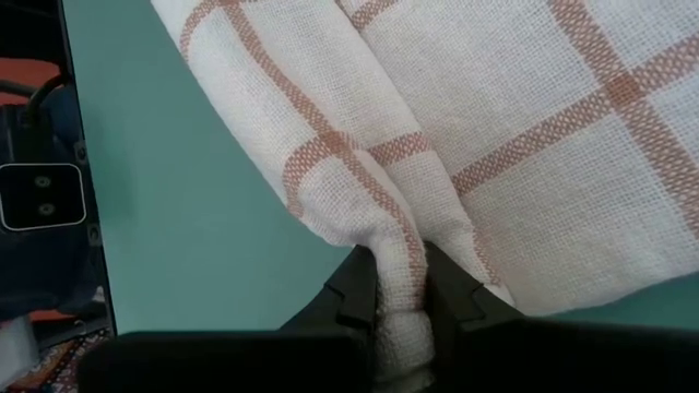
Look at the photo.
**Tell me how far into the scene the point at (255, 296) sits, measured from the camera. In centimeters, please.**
About 17 cm.

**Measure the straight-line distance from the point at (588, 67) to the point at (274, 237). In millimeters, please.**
The distance is about 133 mm.

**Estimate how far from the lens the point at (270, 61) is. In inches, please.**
The point at (270, 61) sits about 5 in away.

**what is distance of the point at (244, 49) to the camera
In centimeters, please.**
It's 13 cm away.

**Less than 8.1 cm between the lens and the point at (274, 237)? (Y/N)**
N

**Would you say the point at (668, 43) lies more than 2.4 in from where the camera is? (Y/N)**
Y

